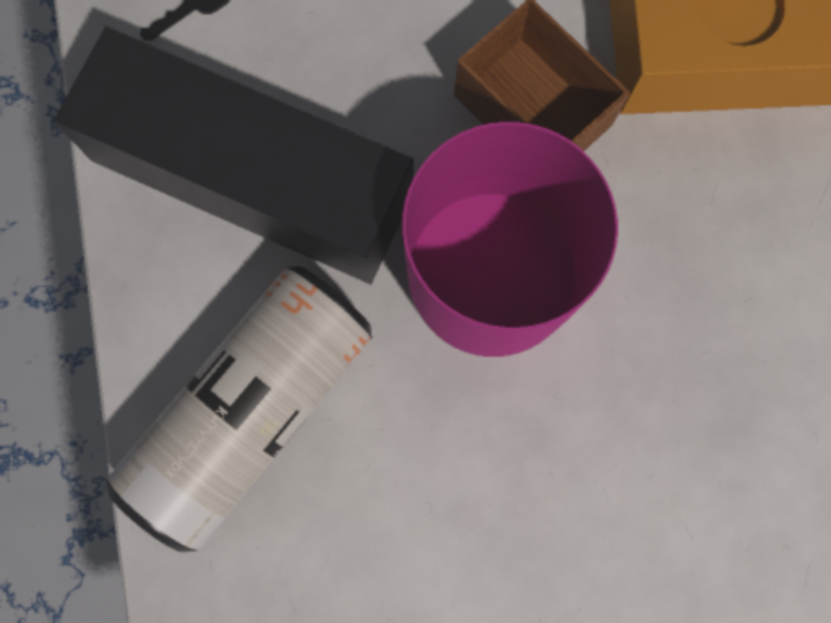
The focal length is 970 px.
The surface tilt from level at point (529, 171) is 88 degrees.
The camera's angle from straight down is 11 degrees.
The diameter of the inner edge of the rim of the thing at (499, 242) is 87 mm.
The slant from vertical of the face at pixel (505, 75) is 90 degrees.
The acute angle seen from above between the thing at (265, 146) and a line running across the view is 24 degrees.
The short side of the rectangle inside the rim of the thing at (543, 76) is 46 mm.
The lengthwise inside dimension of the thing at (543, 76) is 65 mm.
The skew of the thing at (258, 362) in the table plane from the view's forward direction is 37 degrees.
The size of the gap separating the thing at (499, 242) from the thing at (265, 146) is 9 mm.
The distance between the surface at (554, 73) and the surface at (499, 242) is 97 mm.
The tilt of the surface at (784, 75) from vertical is 1 degree.
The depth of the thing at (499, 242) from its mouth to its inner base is 89 mm.
